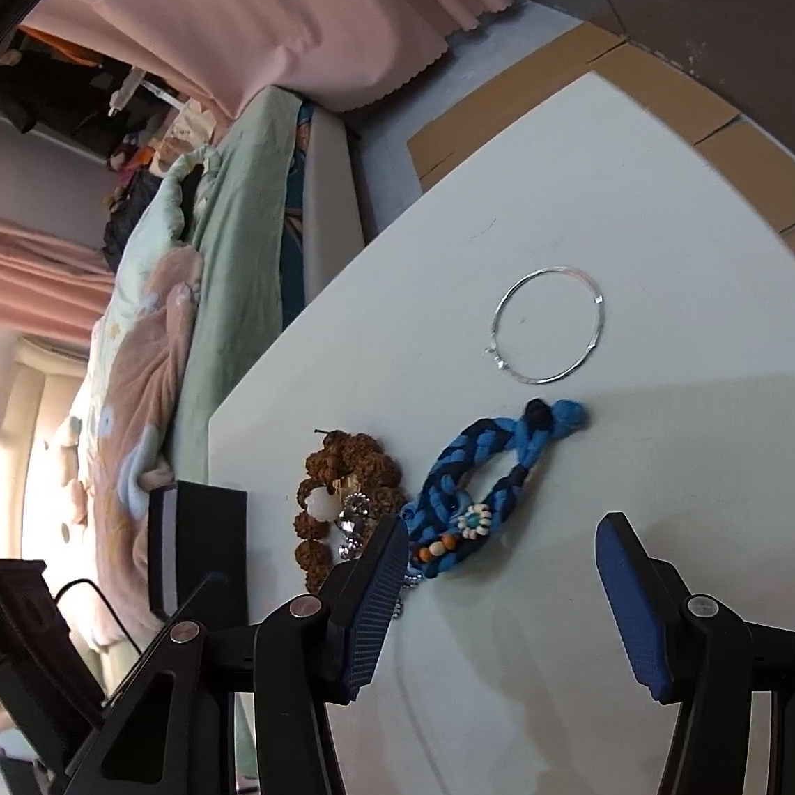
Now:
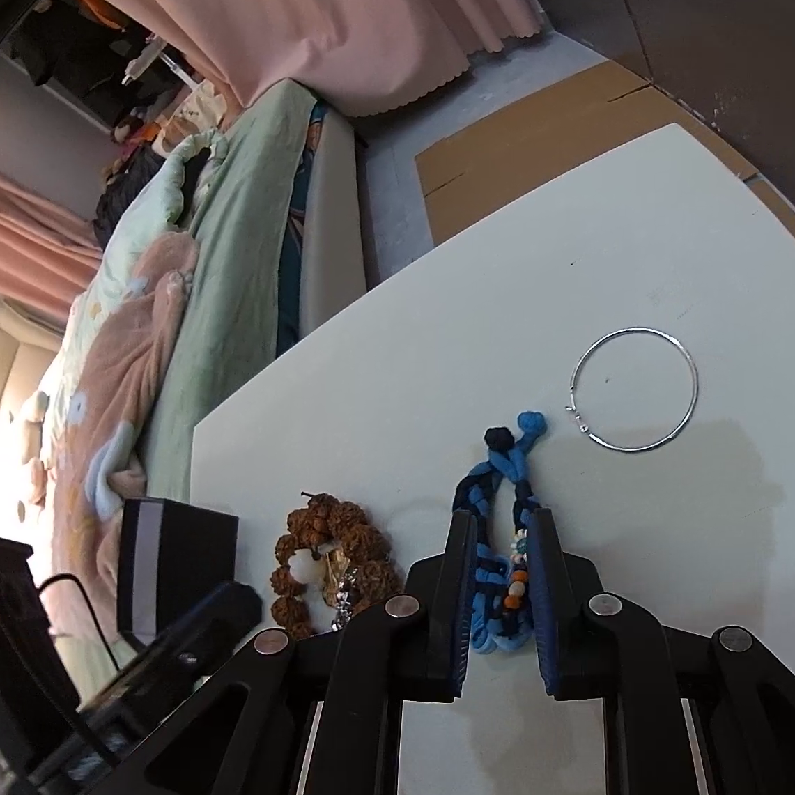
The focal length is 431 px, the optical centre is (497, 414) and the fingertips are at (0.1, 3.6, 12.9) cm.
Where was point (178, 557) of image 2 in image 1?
[195, 534]
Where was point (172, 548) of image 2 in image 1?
[188, 526]
